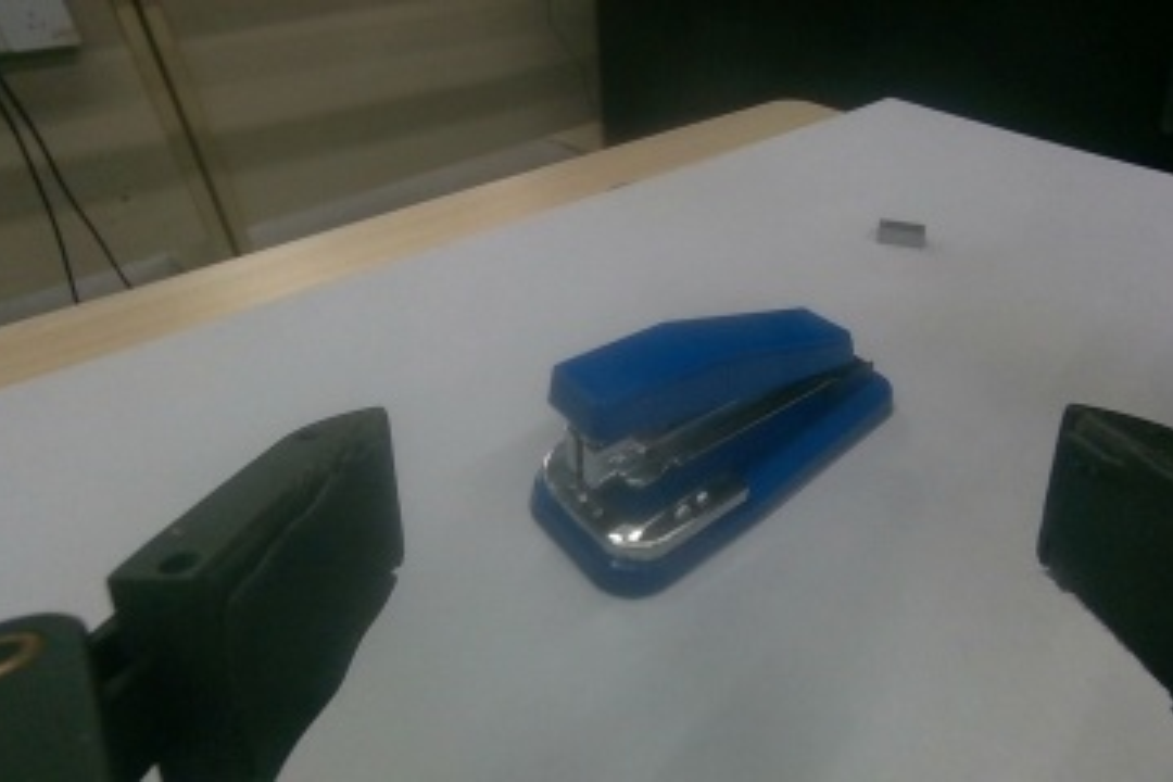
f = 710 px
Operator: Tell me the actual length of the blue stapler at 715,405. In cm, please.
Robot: My estimate is 11.7 cm.
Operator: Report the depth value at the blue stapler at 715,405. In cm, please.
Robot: That's 20.7 cm.
